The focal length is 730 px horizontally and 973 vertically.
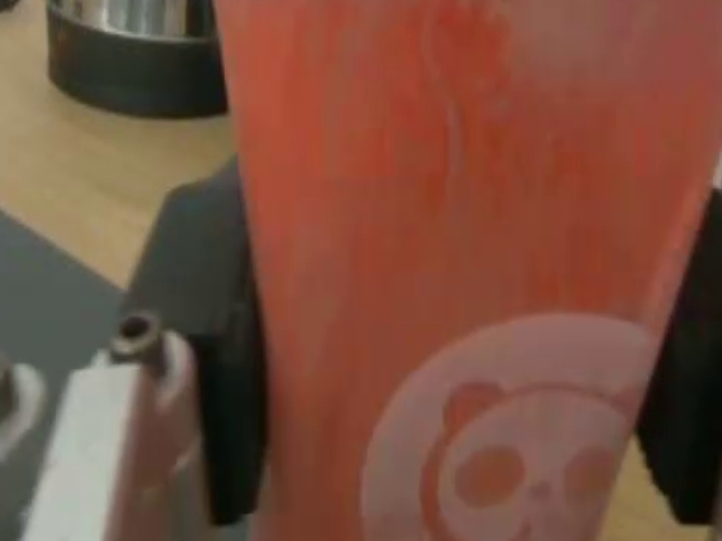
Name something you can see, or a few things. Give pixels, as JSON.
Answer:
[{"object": "cup", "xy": [490, 143]}]

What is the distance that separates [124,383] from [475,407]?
38 mm

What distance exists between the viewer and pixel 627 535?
10.78 inches

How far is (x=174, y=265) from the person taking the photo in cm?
10.1

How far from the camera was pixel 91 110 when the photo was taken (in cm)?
48.8

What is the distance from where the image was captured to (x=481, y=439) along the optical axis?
0.086 metres

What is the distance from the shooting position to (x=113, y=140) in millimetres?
458

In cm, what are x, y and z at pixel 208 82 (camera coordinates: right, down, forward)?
(-10.4, -9.7, 49.7)

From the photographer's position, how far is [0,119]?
45.7 centimetres

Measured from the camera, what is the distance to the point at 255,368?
0.096m

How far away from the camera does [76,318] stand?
1.037 ft

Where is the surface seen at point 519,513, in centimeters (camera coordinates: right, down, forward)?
(2.0, 2.2, 9.2)
